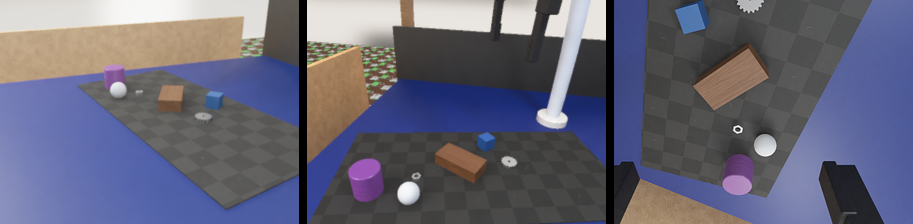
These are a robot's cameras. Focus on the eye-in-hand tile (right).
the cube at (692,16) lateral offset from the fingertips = Left 5.8 cm
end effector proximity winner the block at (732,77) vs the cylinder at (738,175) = The block
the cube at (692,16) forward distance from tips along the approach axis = 24.3 cm
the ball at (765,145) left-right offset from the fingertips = Right 4.5 cm
